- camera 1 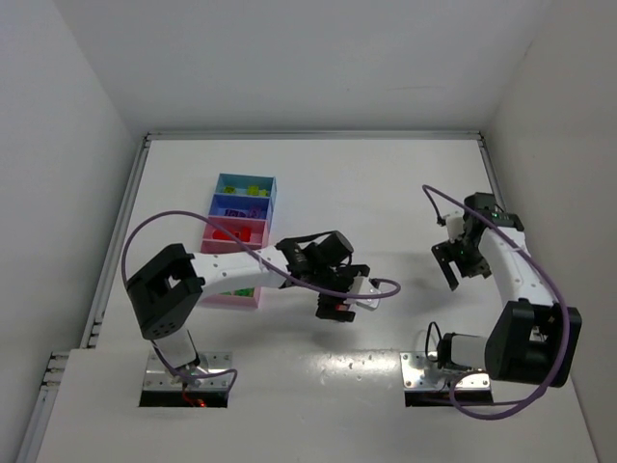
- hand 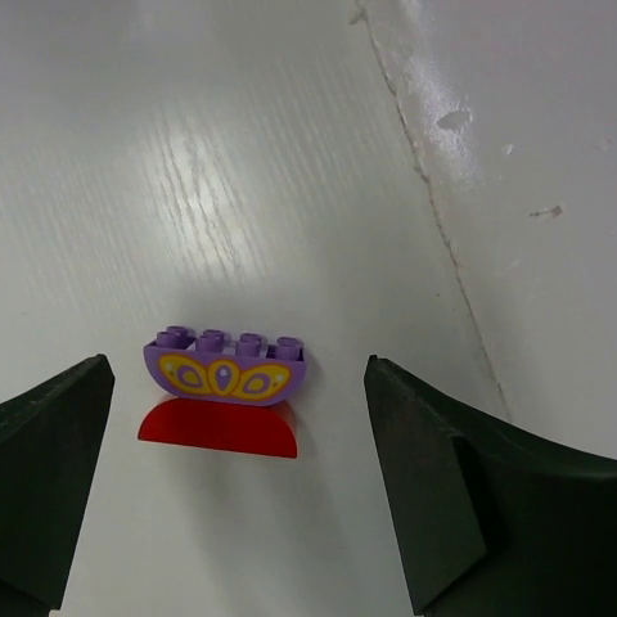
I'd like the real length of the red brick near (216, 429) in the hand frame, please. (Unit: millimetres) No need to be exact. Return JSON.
{"value_mm": 62}
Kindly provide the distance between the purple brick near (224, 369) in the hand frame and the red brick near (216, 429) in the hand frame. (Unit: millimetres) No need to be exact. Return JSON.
{"value_mm": 28}
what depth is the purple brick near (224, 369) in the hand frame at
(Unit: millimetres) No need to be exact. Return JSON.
{"value_mm": 195}
